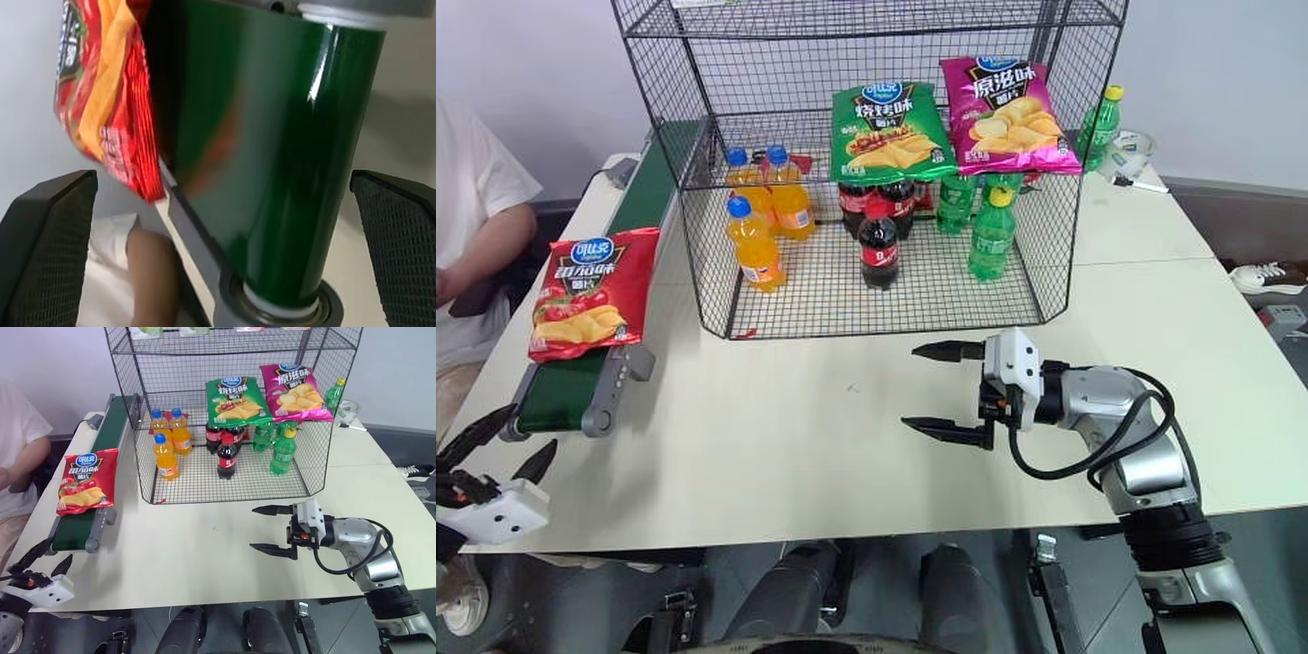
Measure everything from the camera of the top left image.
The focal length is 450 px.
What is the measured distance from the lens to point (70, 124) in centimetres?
24.6

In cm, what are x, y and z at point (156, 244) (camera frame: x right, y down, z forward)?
(-10.0, 13.1, 73.2)

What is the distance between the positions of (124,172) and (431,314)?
15.9 cm

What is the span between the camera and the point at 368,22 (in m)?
0.091

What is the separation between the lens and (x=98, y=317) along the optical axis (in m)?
0.627

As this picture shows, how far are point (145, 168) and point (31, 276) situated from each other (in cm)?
14.1

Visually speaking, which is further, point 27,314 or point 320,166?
point 320,166

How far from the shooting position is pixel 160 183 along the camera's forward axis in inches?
8.34

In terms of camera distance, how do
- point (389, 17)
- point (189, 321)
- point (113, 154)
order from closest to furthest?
point (389, 17) < point (113, 154) < point (189, 321)

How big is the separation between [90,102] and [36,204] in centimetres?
15.2

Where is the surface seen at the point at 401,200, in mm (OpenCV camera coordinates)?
(33, 7, 85)

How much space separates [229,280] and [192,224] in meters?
0.038

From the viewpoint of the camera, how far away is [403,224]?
8.5cm

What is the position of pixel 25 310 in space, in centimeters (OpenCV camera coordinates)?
(-2.7, 2.1, 6.2)

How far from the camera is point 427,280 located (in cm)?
7.7

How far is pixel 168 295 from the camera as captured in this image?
0.641m

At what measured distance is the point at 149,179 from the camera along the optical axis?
0.680ft

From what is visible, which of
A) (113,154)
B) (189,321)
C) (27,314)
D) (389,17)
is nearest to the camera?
(27,314)

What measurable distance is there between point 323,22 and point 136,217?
761 millimetres

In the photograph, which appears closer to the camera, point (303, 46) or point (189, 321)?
point (303, 46)

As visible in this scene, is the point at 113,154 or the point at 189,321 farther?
the point at 189,321

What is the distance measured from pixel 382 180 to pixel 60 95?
0.233m

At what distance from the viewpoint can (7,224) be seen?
0.071 meters
